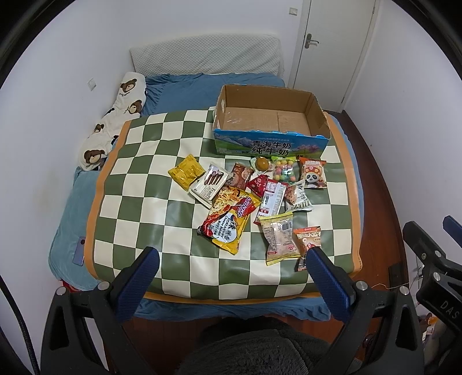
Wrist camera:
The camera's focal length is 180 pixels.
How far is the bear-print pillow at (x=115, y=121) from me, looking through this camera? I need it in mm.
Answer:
About 1014 millimetres from the camera.
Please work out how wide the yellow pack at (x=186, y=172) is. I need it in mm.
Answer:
I'd estimate 87 millimetres.
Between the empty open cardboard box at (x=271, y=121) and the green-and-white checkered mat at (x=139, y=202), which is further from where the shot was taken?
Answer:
That's the empty open cardboard box.
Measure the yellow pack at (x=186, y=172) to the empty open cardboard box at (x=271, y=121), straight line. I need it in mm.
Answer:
Just about 357 millimetres.
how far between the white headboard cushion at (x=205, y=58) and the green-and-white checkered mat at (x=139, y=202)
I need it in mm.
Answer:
Roughly 1624 millimetres in a straight line.
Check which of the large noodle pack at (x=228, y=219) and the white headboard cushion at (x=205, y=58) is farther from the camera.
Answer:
The white headboard cushion lies farther out.
